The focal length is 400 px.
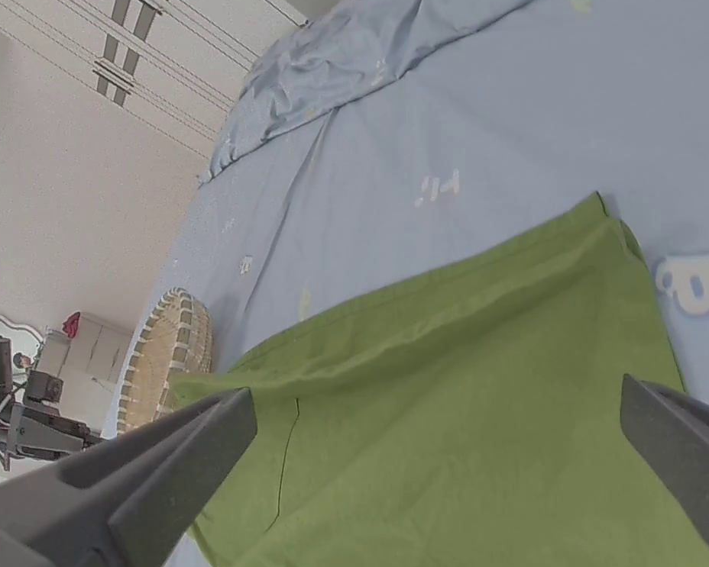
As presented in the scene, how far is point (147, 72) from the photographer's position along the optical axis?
167.6cm

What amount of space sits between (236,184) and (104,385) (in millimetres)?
3209

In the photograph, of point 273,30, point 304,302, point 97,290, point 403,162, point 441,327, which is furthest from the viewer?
point 97,290

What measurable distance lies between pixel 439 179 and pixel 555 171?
119mm

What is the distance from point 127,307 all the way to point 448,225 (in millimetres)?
3525

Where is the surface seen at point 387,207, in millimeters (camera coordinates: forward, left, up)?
(394, -33, 76)

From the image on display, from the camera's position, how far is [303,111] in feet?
2.30

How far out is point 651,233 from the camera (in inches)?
7.07

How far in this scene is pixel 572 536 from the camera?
0.519ft

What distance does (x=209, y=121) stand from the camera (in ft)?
6.49

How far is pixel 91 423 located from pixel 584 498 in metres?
3.98

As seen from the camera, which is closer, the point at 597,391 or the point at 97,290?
the point at 597,391

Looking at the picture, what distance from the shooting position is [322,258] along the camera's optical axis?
45.9cm

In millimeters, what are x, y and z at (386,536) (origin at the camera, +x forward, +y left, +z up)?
(230, -14, -155)

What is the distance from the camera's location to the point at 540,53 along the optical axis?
0.958ft

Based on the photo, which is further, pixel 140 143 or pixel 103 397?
pixel 103 397

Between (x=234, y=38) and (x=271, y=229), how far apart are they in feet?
3.65

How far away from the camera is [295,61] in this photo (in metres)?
0.72

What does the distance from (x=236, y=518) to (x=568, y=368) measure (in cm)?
31.6

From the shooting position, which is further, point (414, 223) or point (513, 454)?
point (414, 223)

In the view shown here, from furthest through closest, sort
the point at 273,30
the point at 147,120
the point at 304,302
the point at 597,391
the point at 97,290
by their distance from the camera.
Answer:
the point at 97,290
the point at 147,120
the point at 273,30
the point at 304,302
the point at 597,391

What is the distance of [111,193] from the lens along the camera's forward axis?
281.2cm

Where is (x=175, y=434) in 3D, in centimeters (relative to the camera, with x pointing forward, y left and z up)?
(7.8, 3.6, -3.1)
